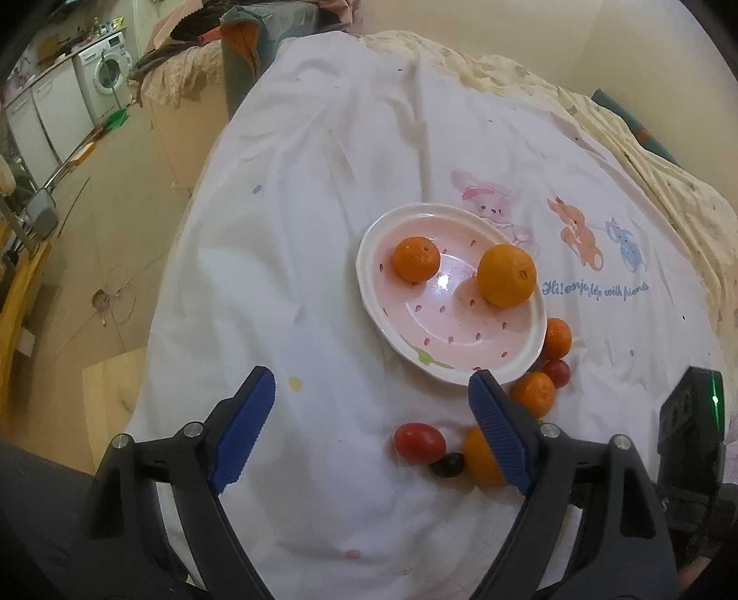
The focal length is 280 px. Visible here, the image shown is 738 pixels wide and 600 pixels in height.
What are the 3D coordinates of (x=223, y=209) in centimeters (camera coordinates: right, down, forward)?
(-14.3, -8.4, 24.0)

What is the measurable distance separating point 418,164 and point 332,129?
0.13 m

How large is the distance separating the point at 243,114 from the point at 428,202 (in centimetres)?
27.1

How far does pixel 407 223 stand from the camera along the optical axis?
283mm

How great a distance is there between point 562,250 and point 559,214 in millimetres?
83

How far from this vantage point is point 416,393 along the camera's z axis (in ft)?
0.68

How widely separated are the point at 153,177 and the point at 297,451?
136.4cm

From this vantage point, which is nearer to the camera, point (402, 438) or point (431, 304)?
point (402, 438)

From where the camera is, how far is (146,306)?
2.244ft

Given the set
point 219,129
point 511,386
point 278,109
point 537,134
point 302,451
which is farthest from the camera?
point 219,129

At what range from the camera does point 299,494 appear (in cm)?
14.4

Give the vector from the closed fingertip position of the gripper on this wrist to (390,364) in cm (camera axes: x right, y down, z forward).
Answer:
(1.5, 1.8, 8.3)

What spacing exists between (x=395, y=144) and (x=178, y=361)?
1.211ft

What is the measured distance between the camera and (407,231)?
28.3 centimetres

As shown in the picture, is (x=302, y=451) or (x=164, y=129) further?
(x=164, y=129)

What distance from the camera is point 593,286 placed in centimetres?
30.8

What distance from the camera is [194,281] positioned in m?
0.21

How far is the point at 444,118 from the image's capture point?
1.408 feet

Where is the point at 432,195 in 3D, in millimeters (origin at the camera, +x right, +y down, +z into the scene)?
(74, -121, 322)

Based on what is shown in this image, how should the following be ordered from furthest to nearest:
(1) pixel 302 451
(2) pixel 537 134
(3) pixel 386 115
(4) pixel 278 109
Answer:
1. (2) pixel 537 134
2. (3) pixel 386 115
3. (4) pixel 278 109
4. (1) pixel 302 451

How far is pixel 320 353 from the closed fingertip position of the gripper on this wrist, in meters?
0.08

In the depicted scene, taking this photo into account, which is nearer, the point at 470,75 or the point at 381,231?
the point at 381,231

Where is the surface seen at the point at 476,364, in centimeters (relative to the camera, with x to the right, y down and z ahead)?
(9.1, 5.8, 22.9)

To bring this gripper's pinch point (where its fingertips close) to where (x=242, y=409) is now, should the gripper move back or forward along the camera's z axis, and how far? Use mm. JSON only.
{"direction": "back", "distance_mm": 48}

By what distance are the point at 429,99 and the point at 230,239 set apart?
0.45 m

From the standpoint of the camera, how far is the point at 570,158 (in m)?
0.48

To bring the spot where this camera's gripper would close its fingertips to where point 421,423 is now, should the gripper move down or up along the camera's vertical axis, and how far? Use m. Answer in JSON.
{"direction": "down", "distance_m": 0.055}
